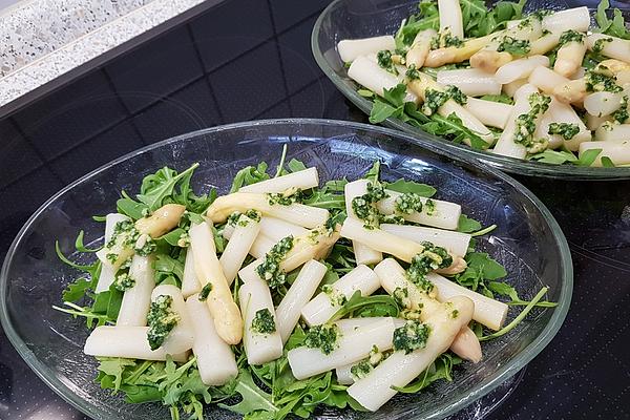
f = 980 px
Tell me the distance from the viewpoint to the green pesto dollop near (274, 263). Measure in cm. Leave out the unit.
55.6
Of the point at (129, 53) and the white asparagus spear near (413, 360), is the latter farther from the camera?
No.
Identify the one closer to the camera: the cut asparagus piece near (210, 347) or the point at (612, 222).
cut asparagus piece near (210, 347)
